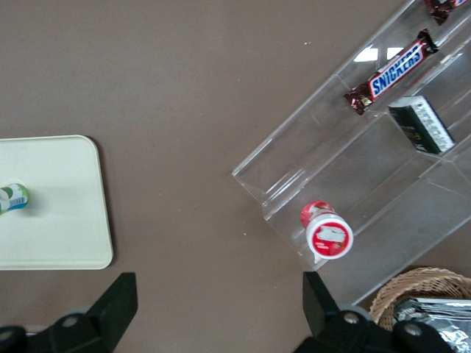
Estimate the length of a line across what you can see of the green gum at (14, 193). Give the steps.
Real size ≈ 5.0 cm
Endpoints: (14, 183), (14, 209)
Size in the image = 209 - 183 = 26 px
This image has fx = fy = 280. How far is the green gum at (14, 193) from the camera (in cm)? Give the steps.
Distance = focal length × real size / size in the image = 280 × 5.0 / 26 = 53.8 cm
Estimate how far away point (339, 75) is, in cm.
46.6
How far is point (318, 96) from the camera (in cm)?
47.5
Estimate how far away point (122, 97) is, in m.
0.501
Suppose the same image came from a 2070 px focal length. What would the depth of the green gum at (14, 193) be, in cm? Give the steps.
Distance = focal length × real size / size in the image = 2070 × 5.0 / 26 = 398.1 cm
